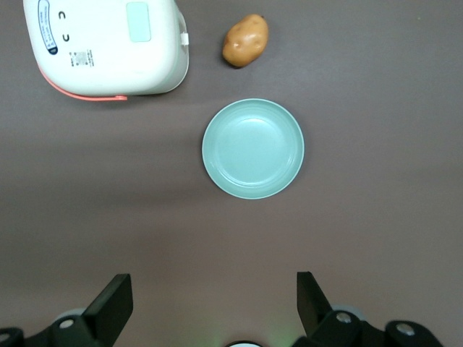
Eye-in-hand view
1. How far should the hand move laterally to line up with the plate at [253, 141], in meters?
0.045 meters to the right
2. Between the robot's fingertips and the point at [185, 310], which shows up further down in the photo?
the point at [185, 310]
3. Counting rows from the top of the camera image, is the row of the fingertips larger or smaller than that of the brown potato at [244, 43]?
larger
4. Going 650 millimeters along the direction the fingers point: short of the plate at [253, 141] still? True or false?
false
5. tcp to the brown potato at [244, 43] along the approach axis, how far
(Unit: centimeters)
34.5 centimeters
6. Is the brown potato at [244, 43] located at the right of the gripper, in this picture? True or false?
true
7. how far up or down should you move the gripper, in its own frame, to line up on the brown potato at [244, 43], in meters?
0.232 meters up
